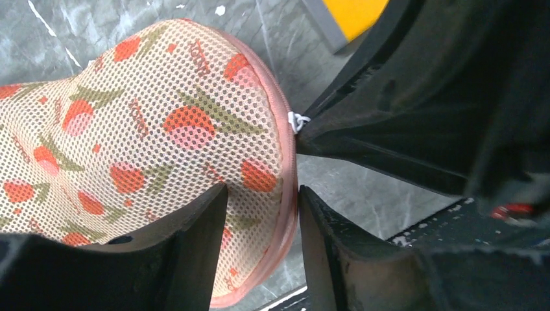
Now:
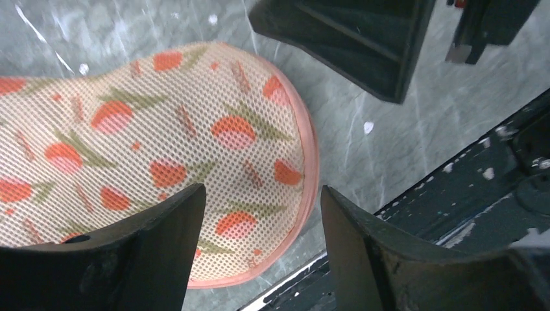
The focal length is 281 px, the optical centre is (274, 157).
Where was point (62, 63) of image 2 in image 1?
[71, 58]
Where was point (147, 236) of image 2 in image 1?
on the gripper
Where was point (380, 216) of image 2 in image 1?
[401, 238]
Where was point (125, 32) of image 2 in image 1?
[130, 25]
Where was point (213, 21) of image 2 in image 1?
[221, 12]
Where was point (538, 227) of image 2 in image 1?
out of view
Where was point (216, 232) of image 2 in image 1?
hidden
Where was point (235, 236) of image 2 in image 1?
hidden
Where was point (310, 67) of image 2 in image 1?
[328, 65]
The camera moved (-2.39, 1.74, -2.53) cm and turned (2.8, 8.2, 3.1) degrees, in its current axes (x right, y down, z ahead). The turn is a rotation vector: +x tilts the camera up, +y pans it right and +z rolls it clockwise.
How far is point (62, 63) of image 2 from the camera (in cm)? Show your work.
Same point in image 1: (71, 58)
Lens distortion: small
With the camera's turn undone = (71, 58) rotated by (-2.8, -8.2, -3.1) degrees = (1, 75)
Shift in x = 1 - 62 = -61 px
Pixels from centre = 1 - 274 = -273 px
Depth = (focal length · move right - pixels from centre · move ahead) / shift = (281 · (-2.39) - (-273) · (-2.53)) / (-61) = (-671.59 - 690.69) / (-61) = -1362.28 / (-61) = 22.3 cm
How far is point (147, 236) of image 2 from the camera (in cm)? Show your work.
Same point in image 1: it moves with the camera, so can't triangulate
Estimated depth ≈ 8.1 cm
